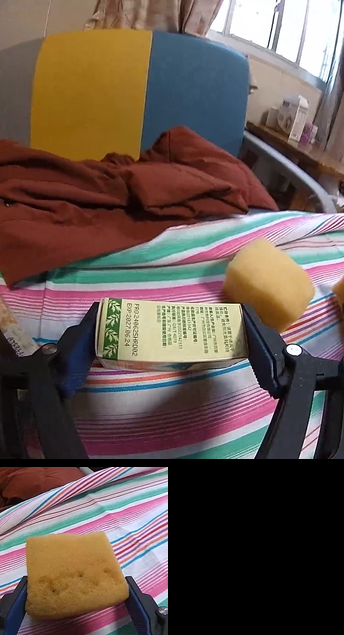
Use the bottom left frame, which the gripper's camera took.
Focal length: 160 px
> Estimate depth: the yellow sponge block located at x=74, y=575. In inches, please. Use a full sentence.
Measured from the camera, the yellow sponge block located at x=74, y=575 is 4.0 inches away.
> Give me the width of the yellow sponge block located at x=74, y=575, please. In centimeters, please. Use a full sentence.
Edge to edge, the yellow sponge block located at x=74, y=575 spans 6.5 centimeters.
